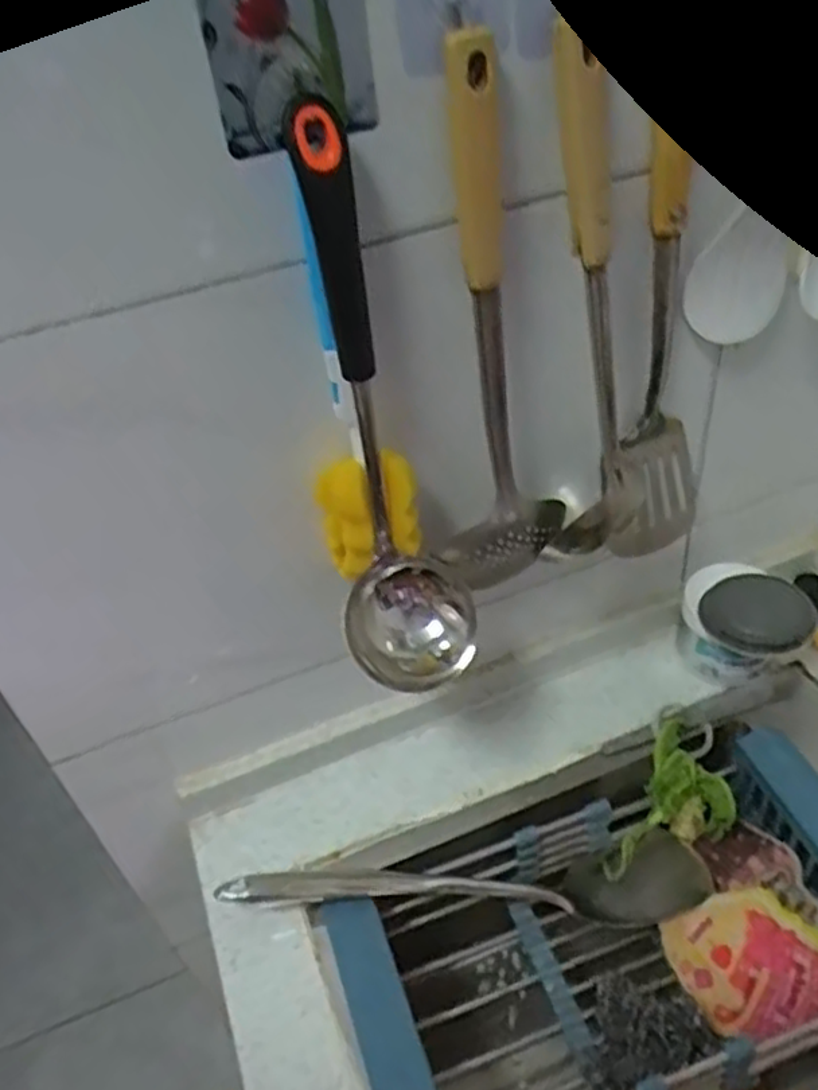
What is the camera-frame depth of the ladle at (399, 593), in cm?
46.5
